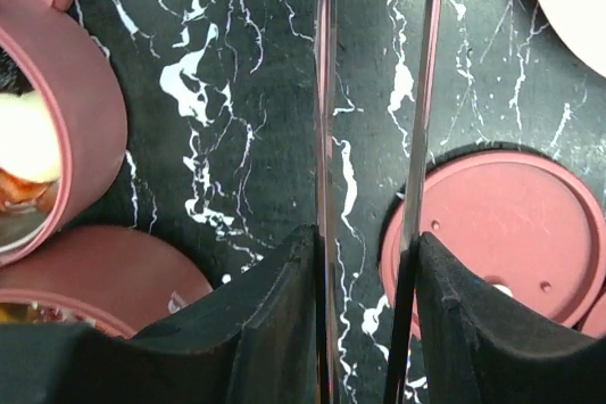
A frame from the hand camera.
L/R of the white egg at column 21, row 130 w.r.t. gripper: left
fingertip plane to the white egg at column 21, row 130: 8.7 centimeters
